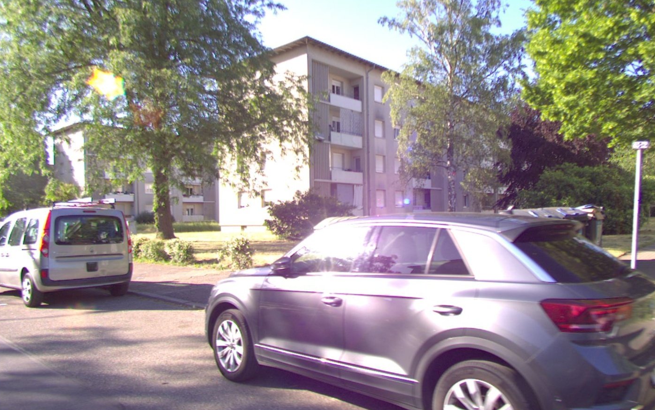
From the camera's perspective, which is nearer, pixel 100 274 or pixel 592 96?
pixel 592 96

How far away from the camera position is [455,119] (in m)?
27.7

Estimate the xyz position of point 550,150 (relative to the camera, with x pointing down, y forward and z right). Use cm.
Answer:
(-442, 3735, 1845)

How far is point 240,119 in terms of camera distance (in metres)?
21.2

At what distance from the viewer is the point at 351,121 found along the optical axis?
1416 inches

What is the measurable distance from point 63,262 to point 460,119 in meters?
23.3

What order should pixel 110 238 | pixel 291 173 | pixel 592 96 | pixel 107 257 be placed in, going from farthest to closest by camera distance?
pixel 291 173, pixel 110 238, pixel 107 257, pixel 592 96

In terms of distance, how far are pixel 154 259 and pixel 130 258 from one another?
6.90 metres

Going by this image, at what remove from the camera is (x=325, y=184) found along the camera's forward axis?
110 feet

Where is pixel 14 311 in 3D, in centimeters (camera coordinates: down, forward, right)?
(173, 812, -517)

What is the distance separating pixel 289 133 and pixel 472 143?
11.5m

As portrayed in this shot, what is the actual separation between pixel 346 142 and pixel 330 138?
1.71m

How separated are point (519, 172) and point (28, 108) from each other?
3527cm

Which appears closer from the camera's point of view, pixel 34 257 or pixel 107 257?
pixel 34 257

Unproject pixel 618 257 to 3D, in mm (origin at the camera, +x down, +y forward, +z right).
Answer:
(307, 2716, 1776)

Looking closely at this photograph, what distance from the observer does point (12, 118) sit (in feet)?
61.3

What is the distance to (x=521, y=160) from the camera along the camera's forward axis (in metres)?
38.4

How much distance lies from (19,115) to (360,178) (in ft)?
73.9

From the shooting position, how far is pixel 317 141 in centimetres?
3013

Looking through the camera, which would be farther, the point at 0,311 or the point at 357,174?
the point at 357,174

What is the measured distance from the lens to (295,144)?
1059 inches

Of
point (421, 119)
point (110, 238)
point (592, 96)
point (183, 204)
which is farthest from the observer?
point (183, 204)

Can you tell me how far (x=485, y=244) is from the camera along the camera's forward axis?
2.79 meters
